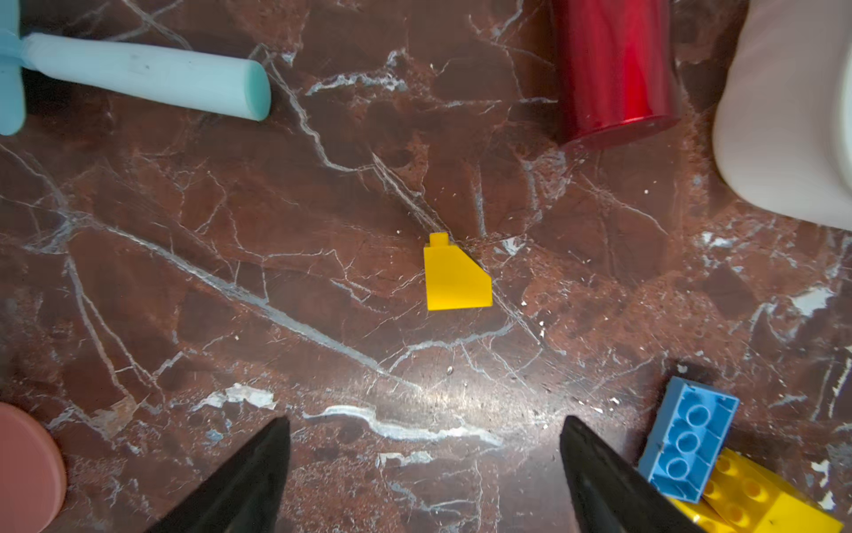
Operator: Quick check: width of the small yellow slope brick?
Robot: About 0.027m, judging by the image.
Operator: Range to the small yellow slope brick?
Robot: The camera is 0.143m from the small yellow slope brick.
